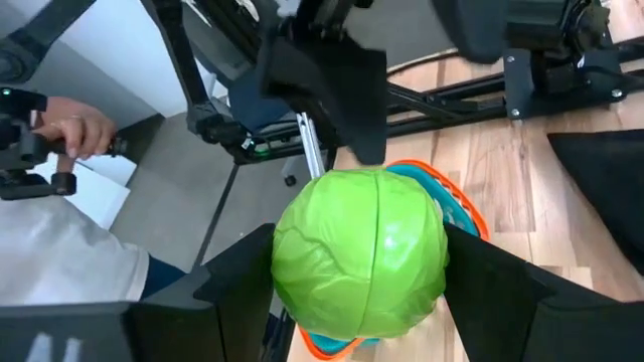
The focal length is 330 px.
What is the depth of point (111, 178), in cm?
339.2
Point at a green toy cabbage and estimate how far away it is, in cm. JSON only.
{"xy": [361, 252], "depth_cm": 8.2}
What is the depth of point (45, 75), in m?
3.242
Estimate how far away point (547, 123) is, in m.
0.437
